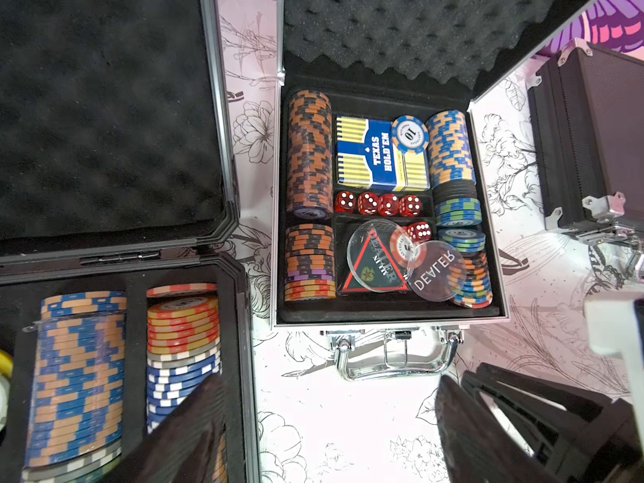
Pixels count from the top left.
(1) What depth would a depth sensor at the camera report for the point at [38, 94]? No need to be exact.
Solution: 150 mm
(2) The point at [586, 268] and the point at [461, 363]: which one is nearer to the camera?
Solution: the point at [461, 363]
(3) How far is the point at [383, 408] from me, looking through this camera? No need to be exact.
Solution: 224 mm
